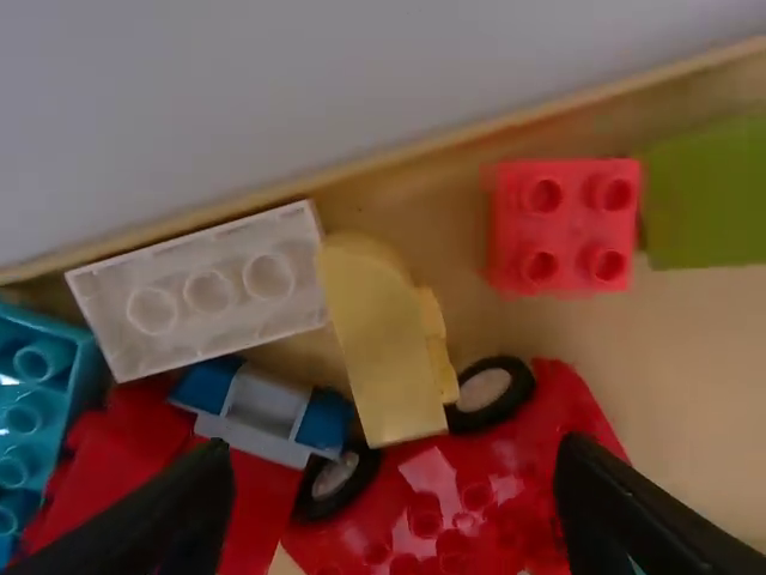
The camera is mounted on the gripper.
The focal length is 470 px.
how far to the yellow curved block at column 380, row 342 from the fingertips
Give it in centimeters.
roughly 2.7 centimeters
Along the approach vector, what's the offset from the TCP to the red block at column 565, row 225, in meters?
roughly 0.039 meters
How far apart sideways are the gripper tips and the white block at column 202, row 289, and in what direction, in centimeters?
left by 5.2 centimeters
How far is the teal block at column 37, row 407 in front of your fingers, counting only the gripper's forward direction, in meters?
roughly 0.025 meters
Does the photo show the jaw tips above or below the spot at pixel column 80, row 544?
above
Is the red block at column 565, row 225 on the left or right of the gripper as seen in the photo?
right
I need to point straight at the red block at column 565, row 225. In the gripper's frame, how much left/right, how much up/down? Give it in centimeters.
right by 4.1 centimeters, then up by 3.7 centimeters
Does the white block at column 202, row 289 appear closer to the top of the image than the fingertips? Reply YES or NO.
YES
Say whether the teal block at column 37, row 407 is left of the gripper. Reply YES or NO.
YES
